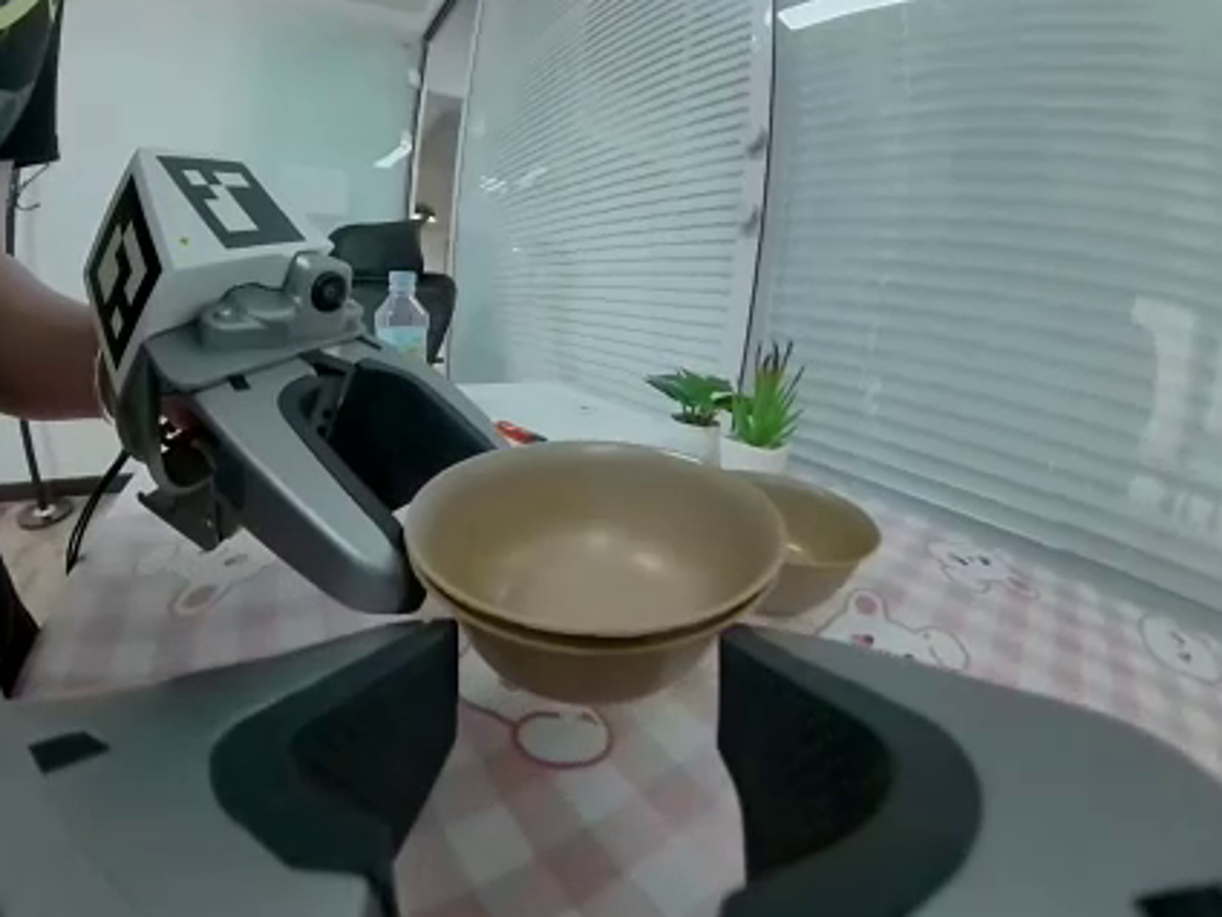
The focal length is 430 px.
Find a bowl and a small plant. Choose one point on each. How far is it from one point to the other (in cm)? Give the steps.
Bowl: at (834, 537), depth ≈ 24.6 cm
Small plant: at (765, 413), depth ≈ 36.4 cm
Difference across the image ≈ 8.0 cm
Depth difference = 36.4 - 24.6 = 11.8 cm
Straight-line distance = √(difference across the image² + depth difference²) = √(8.0² + 11.8²) = 14.3 cm
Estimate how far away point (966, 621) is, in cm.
20.2
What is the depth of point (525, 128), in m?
0.92
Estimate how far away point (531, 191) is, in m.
0.92
